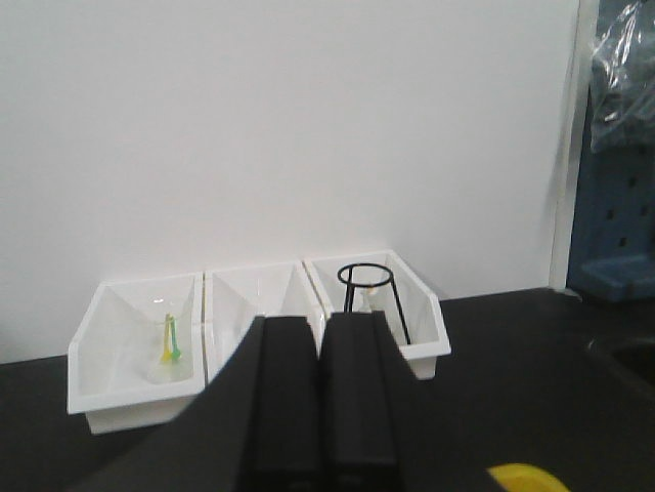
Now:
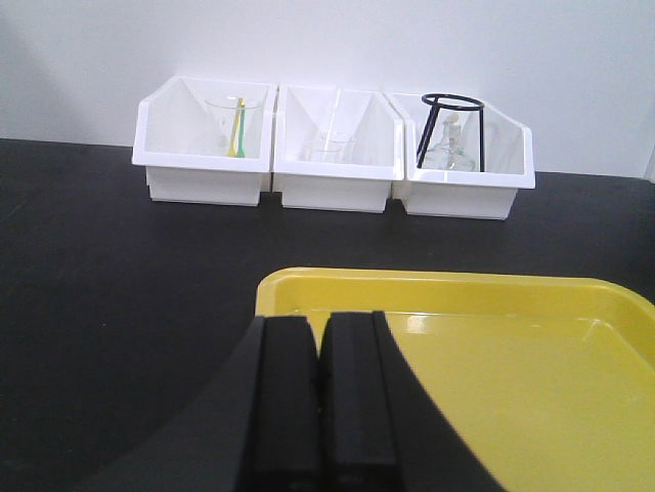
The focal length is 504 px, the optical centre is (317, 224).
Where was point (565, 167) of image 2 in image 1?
[478, 290]
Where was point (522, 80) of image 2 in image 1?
[424, 227]
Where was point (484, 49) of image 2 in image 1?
[385, 208]
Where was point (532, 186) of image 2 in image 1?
[449, 351]
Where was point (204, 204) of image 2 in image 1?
[146, 428]
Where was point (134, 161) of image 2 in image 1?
[70, 409]
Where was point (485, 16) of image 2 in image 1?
[380, 183]
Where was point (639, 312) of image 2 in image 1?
out of view
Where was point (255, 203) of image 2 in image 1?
hidden
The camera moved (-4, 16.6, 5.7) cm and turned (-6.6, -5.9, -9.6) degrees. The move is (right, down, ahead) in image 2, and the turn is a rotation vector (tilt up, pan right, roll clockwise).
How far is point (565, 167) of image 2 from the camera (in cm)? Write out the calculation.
In image 1: (478, 290)
Lens distortion: small
Corrected for the turn = (478, 290) rotated by (6.6, 5.9, 9.6) degrees = (526, 264)
Disparity in y = 264 - 167 = 97 px
Pixels from centre = 264 - 224 = 40 px
Depth = (focal length * move down - pixels from centre * move ahead) / disparity = (504 * 16.6 - 40 * 5.7) / 97 = (8366.4 - 228) / 97 = 8138.4 / 97 = 83.9 cm
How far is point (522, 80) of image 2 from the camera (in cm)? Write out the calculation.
In image 1: (424, 227)
Lens distortion: small
Corrected for the turn = (424, 227) rotated by (6.6, 5.9, 9.6) degrees = (483, 191)
Disparity in y = 191 - 80 = 111 px
Pixels from centre = 191 - 224 = -33 px
Depth = (focal length * move down - pixels from centre * move ahead) / disparity = (504 * 16.6 - (-33) * 5.7) / 111 = (8366.4 - (-188.1)) / 111 = 8554.5 / 111 = 77.1 cm
